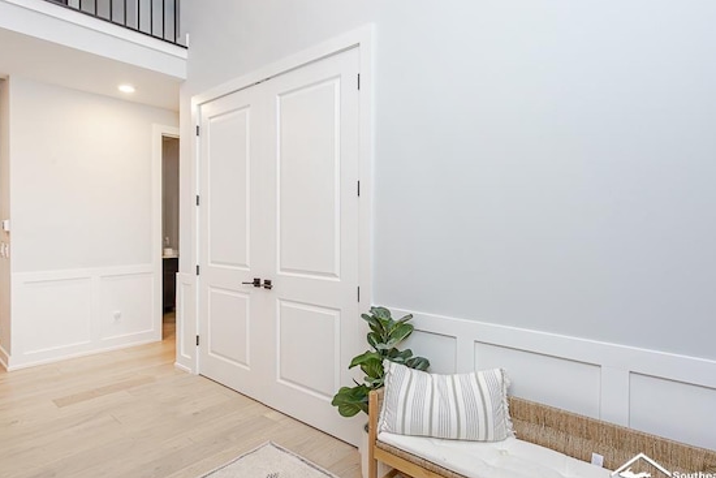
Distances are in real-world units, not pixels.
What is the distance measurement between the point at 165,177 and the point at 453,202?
5757 mm

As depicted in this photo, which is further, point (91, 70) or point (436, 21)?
point (91, 70)

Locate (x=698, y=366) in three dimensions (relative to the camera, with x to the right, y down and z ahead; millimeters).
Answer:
(1182, 445, 1434)

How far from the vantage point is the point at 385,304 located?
2273 mm

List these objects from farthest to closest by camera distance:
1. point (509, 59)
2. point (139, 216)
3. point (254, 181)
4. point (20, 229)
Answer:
point (139, 216) > point (20, 229) > point (254, 181) > point (509, 59)

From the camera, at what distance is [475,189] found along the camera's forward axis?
6.33ft

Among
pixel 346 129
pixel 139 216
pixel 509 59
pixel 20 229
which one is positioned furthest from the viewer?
pixel 139 216

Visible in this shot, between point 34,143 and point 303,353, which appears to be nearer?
point 303,353

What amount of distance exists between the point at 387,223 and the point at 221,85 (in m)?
1.99

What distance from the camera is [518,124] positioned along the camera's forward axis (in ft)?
5.94

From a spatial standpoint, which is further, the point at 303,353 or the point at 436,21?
the point at 303,353

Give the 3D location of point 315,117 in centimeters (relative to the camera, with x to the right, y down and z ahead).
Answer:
(-27, -76, 258)

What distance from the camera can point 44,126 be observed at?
3.79m

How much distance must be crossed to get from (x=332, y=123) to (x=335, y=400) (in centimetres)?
159

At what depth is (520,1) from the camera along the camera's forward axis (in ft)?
5.92

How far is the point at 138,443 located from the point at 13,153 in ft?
9.61

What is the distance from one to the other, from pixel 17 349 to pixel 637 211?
187 inches

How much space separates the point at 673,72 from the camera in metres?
1.48

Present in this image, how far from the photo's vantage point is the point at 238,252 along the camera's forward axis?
3.18m

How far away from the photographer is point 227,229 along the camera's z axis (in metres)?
3.27

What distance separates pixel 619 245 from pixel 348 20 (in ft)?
6.16

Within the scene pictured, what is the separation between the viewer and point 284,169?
9.15 ft

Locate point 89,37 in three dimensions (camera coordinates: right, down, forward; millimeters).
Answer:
(-2050, -1536, 3089)
